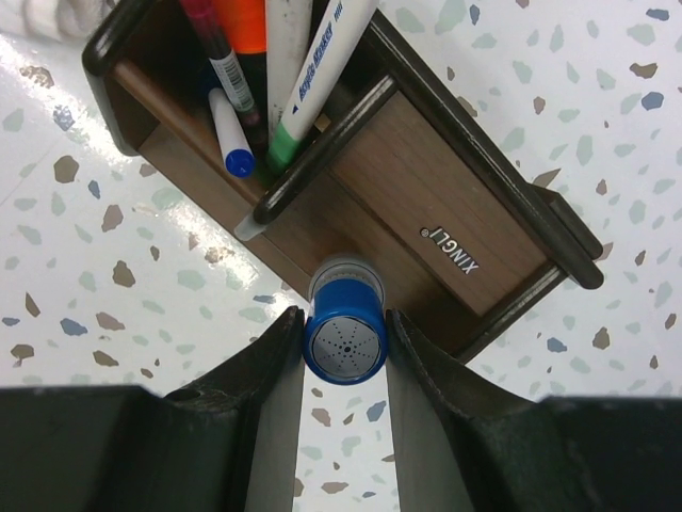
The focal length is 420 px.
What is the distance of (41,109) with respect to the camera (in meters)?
0.260

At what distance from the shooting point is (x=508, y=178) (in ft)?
0.491

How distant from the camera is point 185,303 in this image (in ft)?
0.996

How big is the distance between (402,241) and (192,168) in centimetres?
13.2

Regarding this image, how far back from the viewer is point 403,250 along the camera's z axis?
0.208m

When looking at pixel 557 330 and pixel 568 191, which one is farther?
pixel 557 330

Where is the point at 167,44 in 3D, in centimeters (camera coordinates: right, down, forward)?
(-6.8, -8.2, 15.6)

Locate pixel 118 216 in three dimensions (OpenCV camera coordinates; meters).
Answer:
(-0.157, -0.031, 0.282)

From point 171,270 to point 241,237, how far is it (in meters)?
0.130

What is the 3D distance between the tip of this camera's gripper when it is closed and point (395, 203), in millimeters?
47

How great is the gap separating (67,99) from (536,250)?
0.286m

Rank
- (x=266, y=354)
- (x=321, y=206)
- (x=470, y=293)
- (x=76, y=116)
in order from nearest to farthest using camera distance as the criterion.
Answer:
1. (x=266, y=354)
2. (x=470, y=293)
3. (x=321, y=206)
4. (x=76, y=116)

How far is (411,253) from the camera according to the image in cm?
17.5

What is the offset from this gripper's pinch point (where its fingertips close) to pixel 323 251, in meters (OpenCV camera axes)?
(-0.012, -0.023, 0.060)

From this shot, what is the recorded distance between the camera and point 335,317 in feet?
0.405

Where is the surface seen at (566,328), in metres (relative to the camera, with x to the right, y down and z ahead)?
(0.174, 0.053, 0.334)

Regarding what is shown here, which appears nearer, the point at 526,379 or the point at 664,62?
the point at 664,62

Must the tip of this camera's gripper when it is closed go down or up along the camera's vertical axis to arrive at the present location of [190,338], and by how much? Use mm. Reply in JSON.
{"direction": "down", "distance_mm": 39}

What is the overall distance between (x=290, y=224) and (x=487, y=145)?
99 millimetres

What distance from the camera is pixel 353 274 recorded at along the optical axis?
163mm

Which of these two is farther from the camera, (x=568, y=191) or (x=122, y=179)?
(x=568, y=191)

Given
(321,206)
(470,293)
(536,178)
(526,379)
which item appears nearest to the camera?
(470,293)

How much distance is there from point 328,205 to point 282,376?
127 mm

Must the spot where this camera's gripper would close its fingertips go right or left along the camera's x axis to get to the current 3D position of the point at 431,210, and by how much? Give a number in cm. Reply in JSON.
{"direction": "right", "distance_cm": 3.3}

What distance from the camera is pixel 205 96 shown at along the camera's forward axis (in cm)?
18.7

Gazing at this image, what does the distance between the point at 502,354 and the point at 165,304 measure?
0.262m

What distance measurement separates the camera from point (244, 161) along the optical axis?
138 mm
